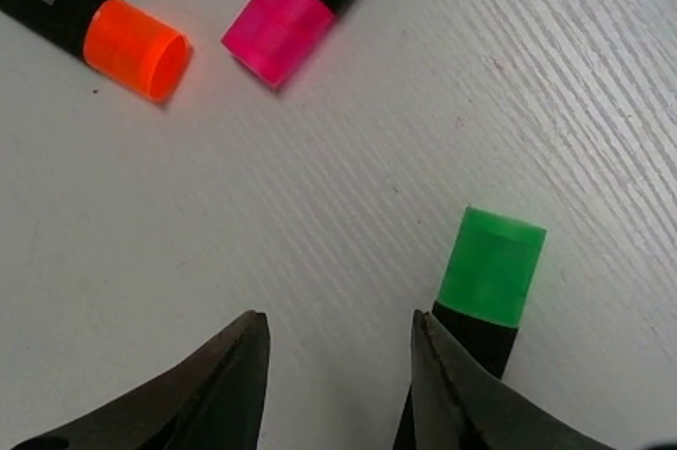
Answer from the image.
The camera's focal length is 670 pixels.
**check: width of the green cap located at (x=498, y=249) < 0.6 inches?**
no

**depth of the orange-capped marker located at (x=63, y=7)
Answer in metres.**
0.241 metres

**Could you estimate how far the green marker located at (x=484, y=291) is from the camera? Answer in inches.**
8.1 inches

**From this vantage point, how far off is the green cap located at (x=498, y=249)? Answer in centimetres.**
20.5 centimetres

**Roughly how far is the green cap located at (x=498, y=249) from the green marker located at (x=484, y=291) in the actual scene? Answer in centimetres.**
1.4 centimetres

